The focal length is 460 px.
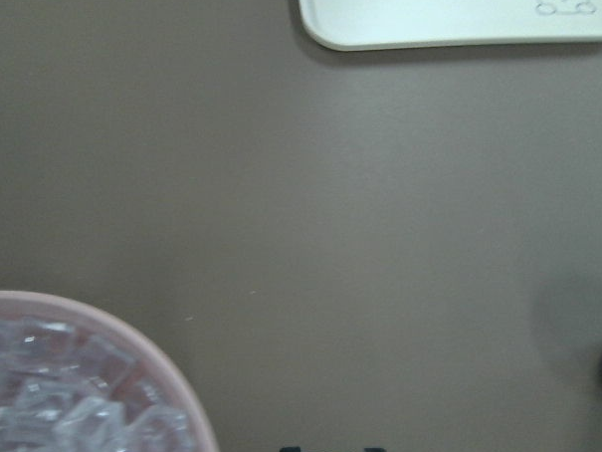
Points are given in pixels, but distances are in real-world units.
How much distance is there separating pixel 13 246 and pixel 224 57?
0.199m

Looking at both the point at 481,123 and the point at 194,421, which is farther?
the point at 481,123

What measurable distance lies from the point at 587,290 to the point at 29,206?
0.387 meters

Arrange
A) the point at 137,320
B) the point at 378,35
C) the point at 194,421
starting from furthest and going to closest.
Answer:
the point at 378,35, the point at 137,320, the point at 194,421

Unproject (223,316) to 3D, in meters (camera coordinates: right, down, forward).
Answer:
(-0.049, 0.057, 0.292)

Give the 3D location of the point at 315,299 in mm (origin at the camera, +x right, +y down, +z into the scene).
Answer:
(10, 48, 303)

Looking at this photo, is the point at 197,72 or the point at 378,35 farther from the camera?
the point at 378,35

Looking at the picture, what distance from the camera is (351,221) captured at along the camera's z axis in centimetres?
32.5

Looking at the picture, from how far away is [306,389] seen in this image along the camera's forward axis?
284 mm

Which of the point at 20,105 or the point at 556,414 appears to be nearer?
the point at 556,414

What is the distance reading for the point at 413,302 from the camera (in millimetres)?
311

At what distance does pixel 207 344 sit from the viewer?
0.285 m

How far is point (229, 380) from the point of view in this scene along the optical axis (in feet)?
0.916

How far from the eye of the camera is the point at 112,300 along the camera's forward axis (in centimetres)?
28.6

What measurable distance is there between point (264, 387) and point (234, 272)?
0.244 ft

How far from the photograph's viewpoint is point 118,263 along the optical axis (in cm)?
29.4

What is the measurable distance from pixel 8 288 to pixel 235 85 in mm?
205

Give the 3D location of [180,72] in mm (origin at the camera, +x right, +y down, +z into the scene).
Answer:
(-90, -115, 347)

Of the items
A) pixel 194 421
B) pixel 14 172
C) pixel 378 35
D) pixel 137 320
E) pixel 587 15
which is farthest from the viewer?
pixel 587 15

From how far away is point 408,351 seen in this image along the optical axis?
299mm

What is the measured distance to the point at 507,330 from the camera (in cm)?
31.3

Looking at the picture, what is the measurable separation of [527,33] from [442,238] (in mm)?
213

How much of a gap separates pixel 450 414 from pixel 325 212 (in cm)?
15.3
